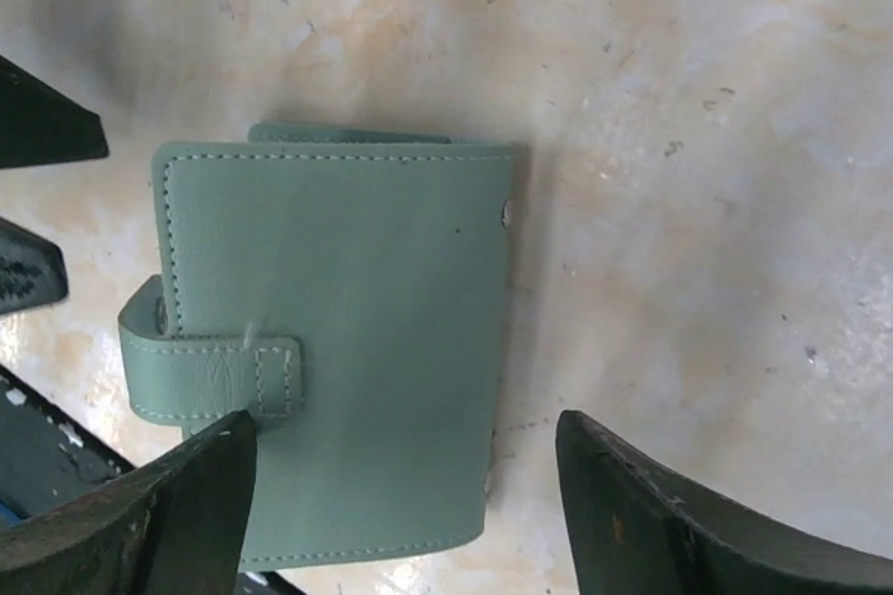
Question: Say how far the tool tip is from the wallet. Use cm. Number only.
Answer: 3.2

